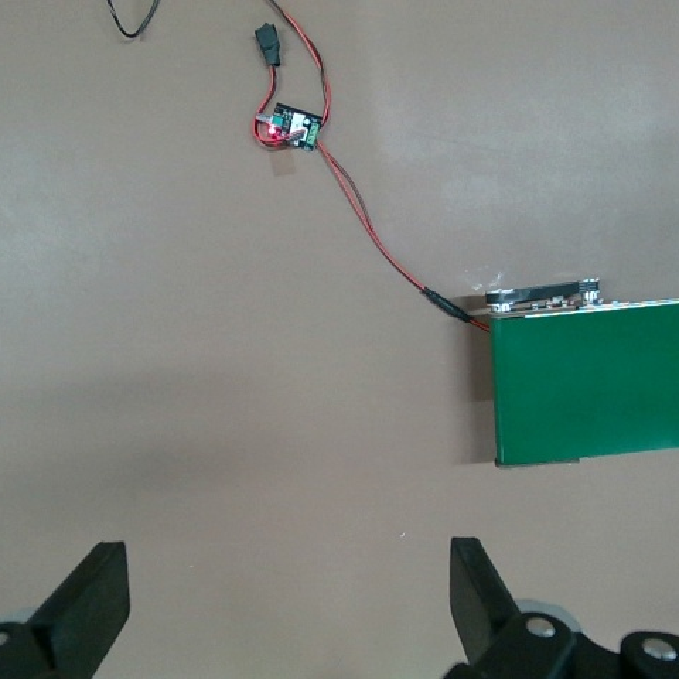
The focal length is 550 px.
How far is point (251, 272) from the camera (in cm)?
58.8
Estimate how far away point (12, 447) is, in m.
0.618
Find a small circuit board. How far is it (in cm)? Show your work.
Location: (289, 120)
Edge pixels: (270, 119), (317, 134)
Size in pixels = √((317 − 270)² + (134 − 119)²) = 49 px
Actual size ≈ 5.0 cm
Depth = focal length × actual size / size in pixels = 550 × 5.0 / 49 = 56.1 cm
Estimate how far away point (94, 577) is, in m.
0.129
